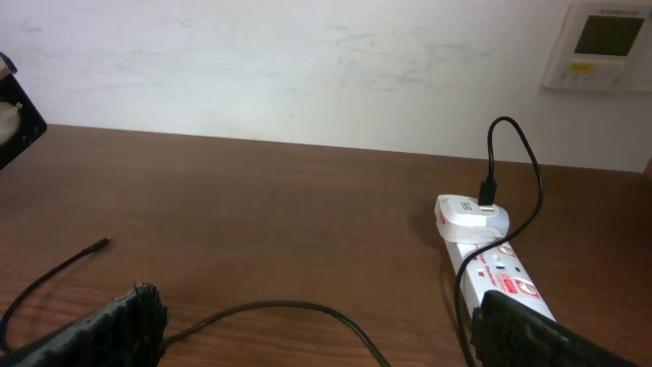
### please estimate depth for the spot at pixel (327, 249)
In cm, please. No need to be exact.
That's 37 centimeters.

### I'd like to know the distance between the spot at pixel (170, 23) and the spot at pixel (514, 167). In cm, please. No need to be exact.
I'd say 65 centimeters.

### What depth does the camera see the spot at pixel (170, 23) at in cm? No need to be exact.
55 centimeters, roughly.

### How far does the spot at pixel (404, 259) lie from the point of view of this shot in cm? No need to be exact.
Somewhere near 37 centimeters.

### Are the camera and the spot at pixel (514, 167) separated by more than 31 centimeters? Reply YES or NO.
YES

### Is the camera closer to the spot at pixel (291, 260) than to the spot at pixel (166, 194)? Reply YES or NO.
YES

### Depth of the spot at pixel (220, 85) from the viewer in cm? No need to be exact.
59 centimeters or so.

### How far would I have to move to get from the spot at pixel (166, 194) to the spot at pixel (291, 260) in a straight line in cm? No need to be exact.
I get 22 centimeters.

